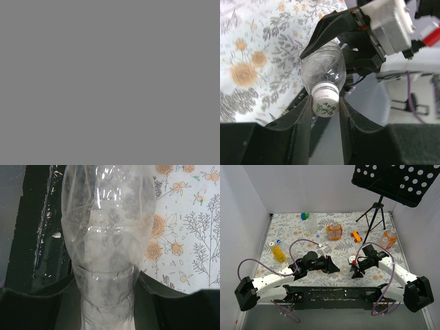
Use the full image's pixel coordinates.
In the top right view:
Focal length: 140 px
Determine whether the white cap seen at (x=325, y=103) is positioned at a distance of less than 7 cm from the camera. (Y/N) N
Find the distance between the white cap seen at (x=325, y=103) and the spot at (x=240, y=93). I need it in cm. 17.9 cm
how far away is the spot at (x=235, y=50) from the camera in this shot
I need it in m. 0.232 m
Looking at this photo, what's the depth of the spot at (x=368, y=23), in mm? 172 mm
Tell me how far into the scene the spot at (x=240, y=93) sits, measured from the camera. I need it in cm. 23.2 cm
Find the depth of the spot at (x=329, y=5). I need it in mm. 454 mm
